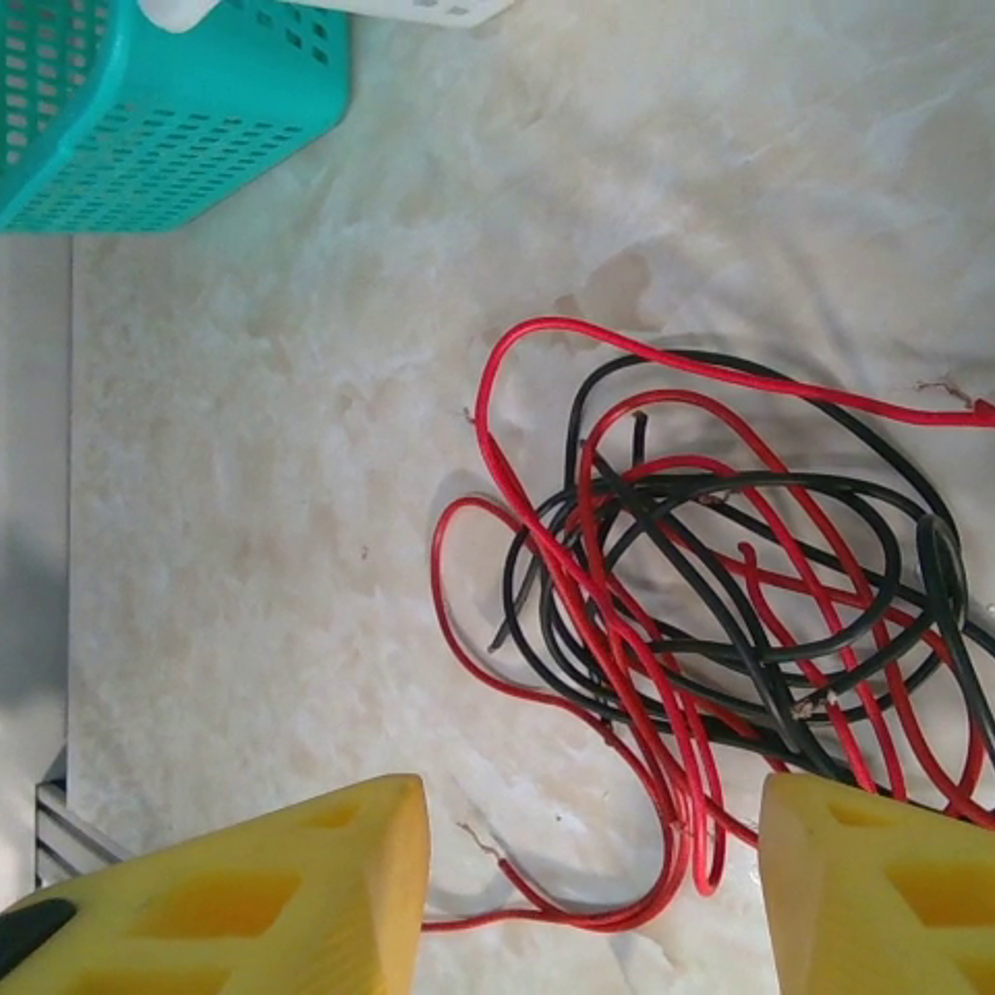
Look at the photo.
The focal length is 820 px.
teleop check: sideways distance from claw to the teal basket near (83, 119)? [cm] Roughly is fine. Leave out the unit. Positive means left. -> +17
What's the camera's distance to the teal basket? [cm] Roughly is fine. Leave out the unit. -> 27
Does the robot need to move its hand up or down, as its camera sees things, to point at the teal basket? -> up
